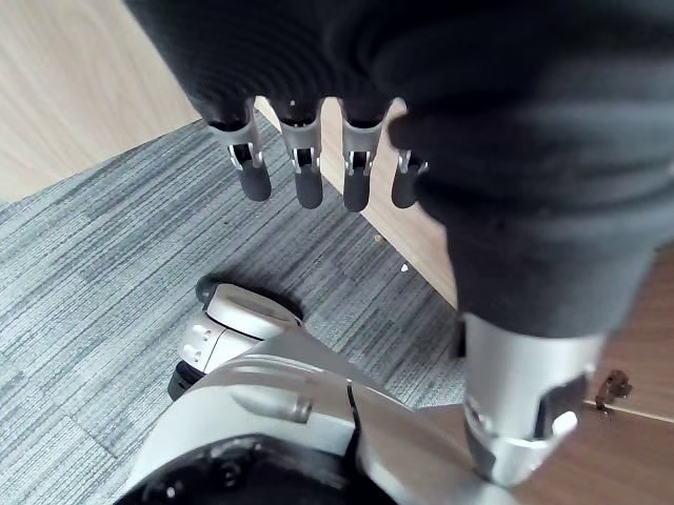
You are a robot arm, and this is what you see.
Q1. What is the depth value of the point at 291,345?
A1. around 18.4 centimeters

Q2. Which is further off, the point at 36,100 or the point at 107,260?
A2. the point at 107,260

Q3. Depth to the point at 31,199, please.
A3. around 50.8 centimeters

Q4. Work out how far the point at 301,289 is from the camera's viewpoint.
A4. around 59.0 centimeters

